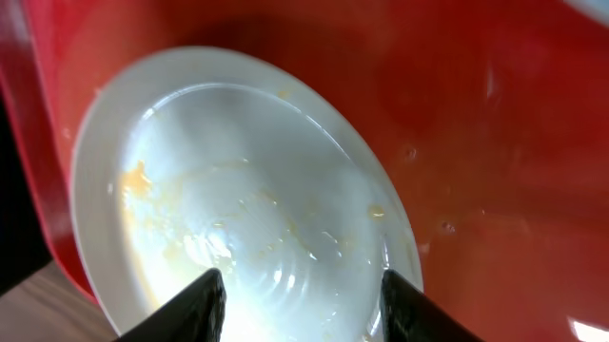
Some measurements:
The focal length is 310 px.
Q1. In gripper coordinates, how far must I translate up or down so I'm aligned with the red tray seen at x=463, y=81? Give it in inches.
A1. 2.2 in up

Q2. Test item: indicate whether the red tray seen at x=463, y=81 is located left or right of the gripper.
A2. right

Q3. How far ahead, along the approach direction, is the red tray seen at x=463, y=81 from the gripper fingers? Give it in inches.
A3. 1.4 in

